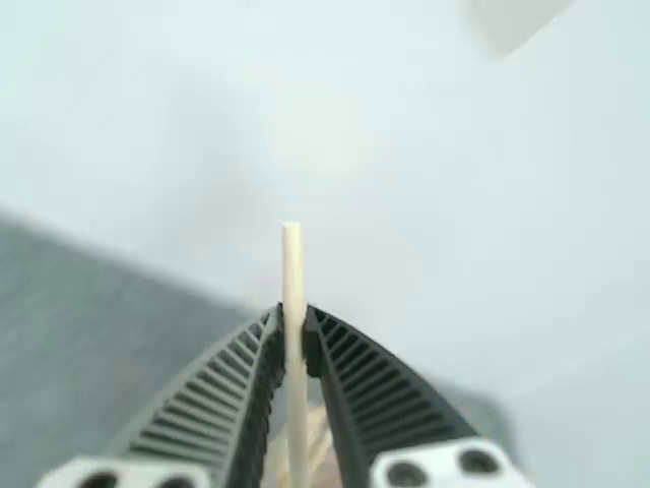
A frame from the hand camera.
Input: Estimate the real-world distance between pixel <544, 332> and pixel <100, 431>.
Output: The distance is about 54.3 centimetres.
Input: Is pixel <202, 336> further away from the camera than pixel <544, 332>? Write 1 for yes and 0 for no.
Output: 0
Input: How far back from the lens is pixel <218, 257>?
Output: Roughly 45.6 centimetres from the viewpoint.
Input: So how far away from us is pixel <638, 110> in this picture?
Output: Depth: 37.7 centimetres.
